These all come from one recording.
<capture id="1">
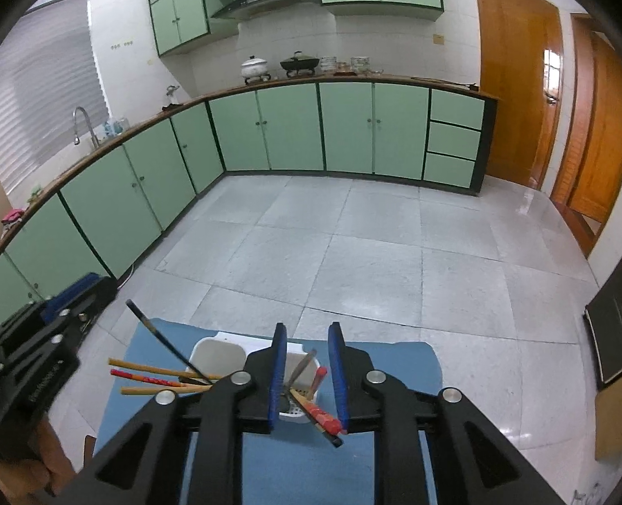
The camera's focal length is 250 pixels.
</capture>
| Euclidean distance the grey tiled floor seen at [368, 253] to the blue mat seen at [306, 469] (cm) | 109.3 |
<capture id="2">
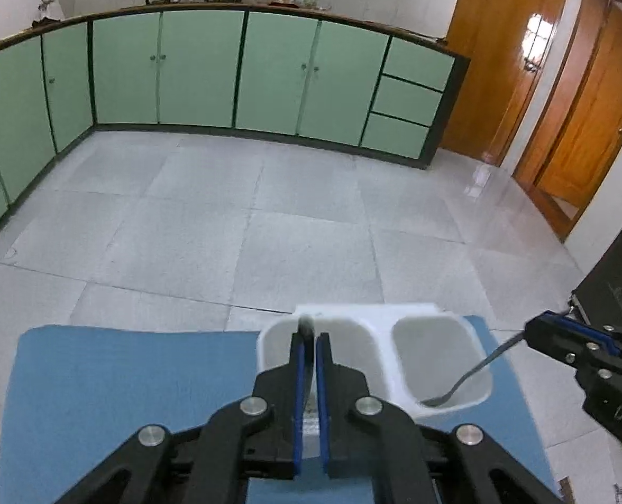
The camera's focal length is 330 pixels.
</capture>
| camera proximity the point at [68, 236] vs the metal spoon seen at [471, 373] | metal spoon seen at [471, 373] |
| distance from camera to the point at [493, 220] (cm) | 168.6 |
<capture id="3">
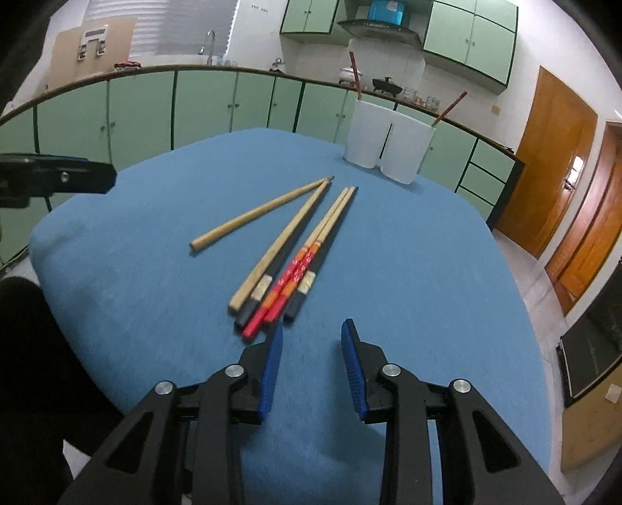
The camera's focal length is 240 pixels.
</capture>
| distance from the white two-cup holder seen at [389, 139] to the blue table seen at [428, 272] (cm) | 28.7 |
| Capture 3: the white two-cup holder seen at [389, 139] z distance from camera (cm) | 37.0 |
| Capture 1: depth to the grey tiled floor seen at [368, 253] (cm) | 125.4 |
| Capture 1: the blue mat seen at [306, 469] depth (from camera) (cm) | 24.2 |
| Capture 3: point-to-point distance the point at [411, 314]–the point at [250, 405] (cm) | 13.1 |
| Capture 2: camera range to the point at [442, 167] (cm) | 204.1 |
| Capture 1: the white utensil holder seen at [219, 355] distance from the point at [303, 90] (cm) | 171.5 |
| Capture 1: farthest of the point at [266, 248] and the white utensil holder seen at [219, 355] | point at [266, 248] |
